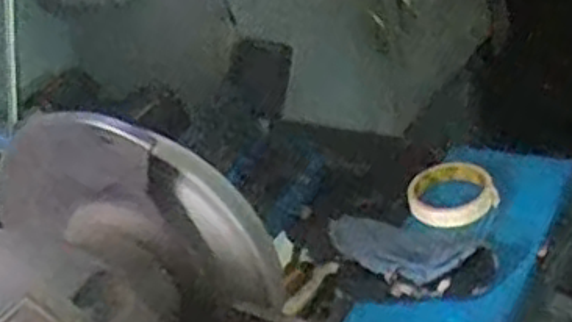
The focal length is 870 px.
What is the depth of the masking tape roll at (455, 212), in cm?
96.1
